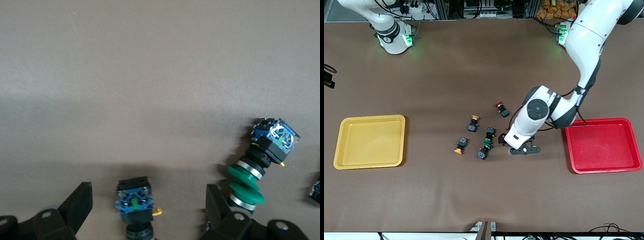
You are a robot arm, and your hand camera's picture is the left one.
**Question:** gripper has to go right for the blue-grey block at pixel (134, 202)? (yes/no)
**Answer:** no

